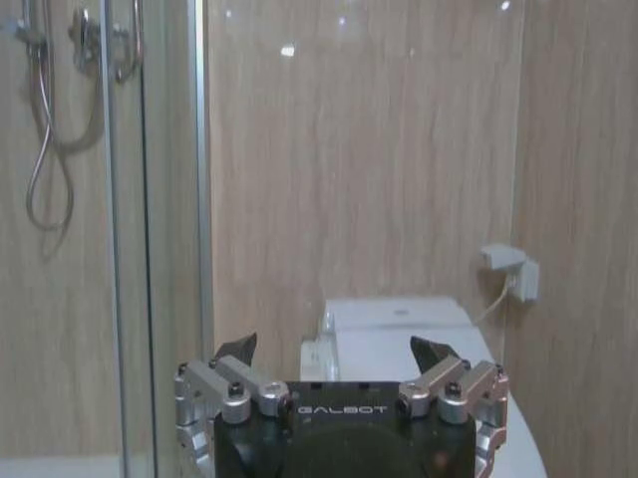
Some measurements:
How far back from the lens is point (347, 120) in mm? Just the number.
1064
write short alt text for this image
Robot gripper facing a white toilet beside a glass-panelled shower.
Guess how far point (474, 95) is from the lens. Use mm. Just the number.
1076
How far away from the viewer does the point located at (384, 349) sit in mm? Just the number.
780
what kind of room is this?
It's a bathroom.
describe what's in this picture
A black and silver robot gripper is in front of a white toilet, with a glass shower panel and a shower hose on the left and wood-look walls behind.
